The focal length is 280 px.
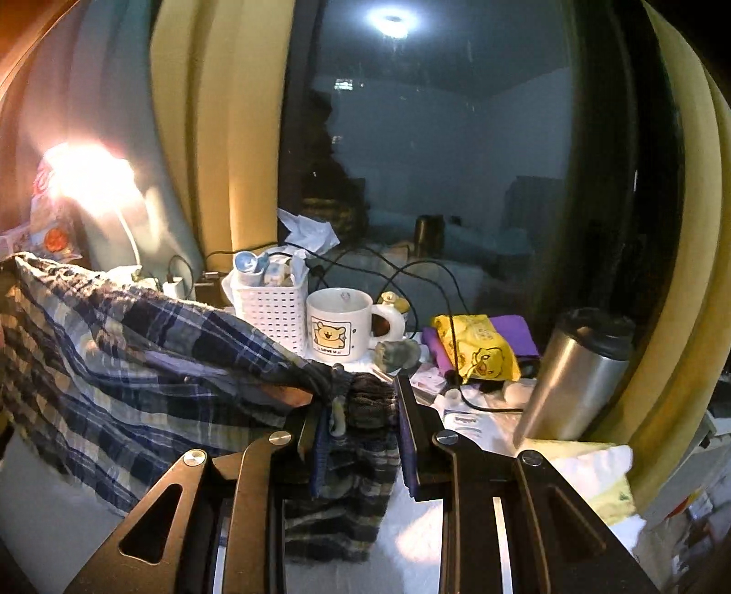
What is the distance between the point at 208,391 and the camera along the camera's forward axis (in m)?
0.104

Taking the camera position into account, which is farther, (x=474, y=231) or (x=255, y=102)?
(x=474, y=231)

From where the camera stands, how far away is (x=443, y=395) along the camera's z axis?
32.6 centimetres

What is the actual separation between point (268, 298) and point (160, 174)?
26.3 cm

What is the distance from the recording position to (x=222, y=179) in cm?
35.0

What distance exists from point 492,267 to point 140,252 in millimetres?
699

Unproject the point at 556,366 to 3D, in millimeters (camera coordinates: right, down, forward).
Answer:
(178, 51, 209)

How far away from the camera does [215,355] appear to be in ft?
0.344

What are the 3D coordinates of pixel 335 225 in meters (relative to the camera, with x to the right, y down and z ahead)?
(-0.046, -0.144, 0.457)

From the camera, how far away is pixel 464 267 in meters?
0.524

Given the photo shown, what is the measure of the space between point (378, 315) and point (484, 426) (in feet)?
0.703

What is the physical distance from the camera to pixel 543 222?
504 mm

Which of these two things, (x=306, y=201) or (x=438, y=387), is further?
(x=306, y=201)

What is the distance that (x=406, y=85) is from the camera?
0.370 meters

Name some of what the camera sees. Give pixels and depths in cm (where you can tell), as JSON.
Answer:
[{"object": "bear mug", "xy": [341, 325], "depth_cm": 37.7}, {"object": "pants", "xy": [137, 366]}]

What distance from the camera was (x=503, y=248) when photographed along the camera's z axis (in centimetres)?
51.5

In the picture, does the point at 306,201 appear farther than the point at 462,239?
No

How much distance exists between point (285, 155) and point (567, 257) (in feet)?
2.138
